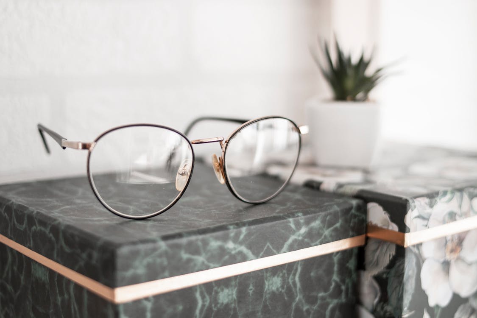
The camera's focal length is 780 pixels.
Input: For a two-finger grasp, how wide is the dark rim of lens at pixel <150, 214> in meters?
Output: I'd estimate 0.051 metres.
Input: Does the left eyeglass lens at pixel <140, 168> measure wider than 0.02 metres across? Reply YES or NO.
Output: YES
